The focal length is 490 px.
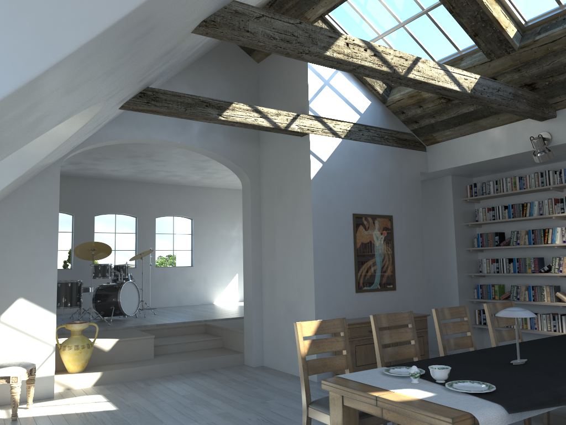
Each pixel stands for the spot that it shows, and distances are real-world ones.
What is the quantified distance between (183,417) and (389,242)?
3.61 meters

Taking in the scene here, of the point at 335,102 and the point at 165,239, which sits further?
the point at 165,239

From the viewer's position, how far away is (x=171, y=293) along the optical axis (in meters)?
11.7

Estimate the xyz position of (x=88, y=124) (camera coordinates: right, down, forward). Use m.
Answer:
(-1.77, -0.79, 4.44)

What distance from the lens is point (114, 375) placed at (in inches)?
242

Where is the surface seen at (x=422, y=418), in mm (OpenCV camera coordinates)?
(646, 953, 2270)

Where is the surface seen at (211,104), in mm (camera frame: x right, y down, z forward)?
(-815, -1230, 5578)

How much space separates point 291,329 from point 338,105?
10.00ft

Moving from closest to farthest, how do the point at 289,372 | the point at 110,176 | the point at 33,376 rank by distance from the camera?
1. the point at 33,376
2. the point at 289,372
3. the point at 110,176

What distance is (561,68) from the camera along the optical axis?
210 inches

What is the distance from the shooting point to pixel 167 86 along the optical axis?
6.65 m

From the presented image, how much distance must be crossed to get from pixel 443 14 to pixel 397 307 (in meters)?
3.80

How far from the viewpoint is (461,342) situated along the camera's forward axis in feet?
14.7

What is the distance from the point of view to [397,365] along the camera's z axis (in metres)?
3.23

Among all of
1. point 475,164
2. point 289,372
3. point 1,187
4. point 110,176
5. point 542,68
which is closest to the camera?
point 1,187

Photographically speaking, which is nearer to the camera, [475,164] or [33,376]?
[33,376]

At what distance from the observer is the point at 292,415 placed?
4.66 m

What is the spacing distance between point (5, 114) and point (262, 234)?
17.8 feet

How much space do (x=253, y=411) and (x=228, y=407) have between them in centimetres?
34

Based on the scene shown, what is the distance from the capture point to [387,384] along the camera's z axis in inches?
108

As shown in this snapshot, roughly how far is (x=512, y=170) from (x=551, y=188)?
0.86 metres

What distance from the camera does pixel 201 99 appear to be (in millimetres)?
5515

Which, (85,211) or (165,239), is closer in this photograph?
(85,211)
